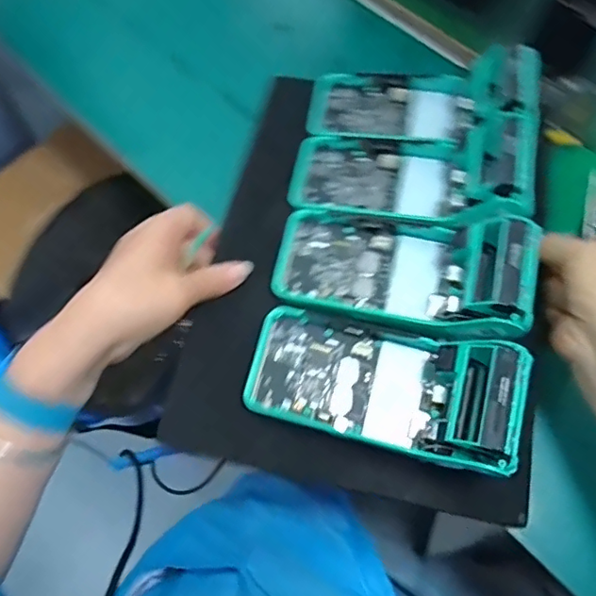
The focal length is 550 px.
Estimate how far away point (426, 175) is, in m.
0.38
